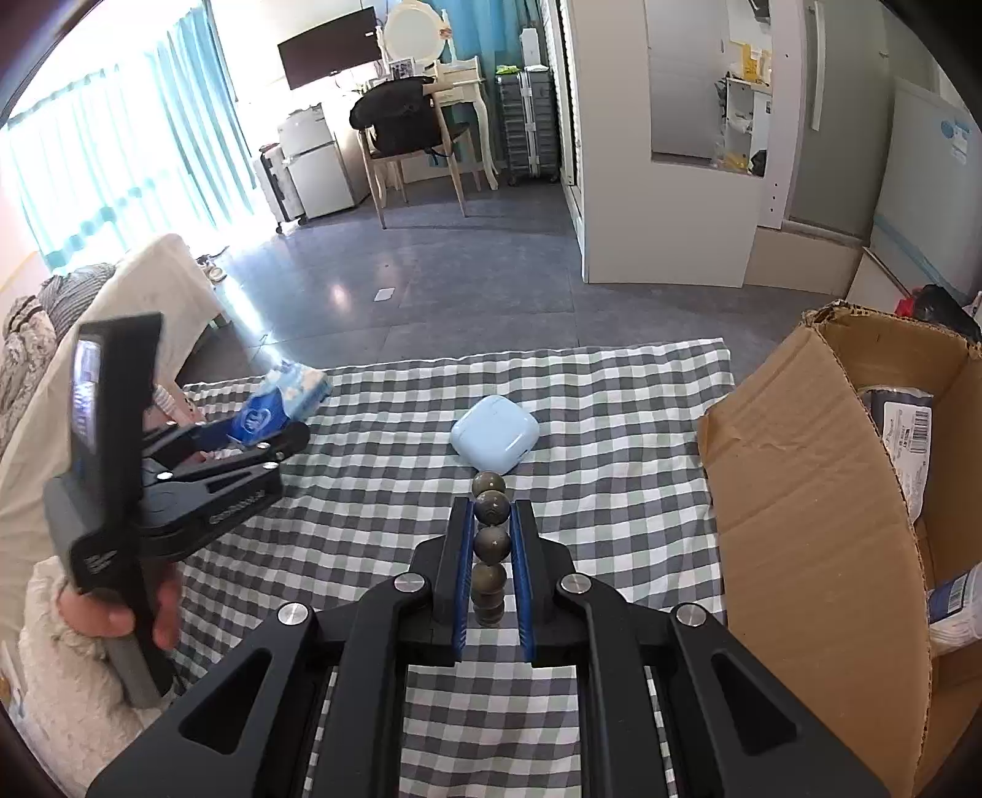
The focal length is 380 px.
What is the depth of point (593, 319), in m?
1.074
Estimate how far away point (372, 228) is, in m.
1.807
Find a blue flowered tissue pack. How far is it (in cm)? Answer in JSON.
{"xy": [291, 391], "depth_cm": 22.1}
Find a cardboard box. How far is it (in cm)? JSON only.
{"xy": [803, 555], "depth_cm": 11.6}
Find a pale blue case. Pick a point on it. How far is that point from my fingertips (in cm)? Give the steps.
Where the fingertips would meet: pixel (494, 517), depth ≈ 12.9 cm
Pale blue case: pixel (496, 433), depth ≈ 22.6 cm
Ahead = object depth - fingertip depth = 22.6 - 12.9 = 9.7 cm
Right of the fingertips ≈ 0.2 cm
Down from the fingertips ≈ -2.4 cm
Straight-line distance = sqrt(ahead^2 + right^2 + down^2) = sqrt(9.7^2 + 0.2^2 + (-2.4)^2) = 10.0 cm
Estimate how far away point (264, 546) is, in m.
0.218
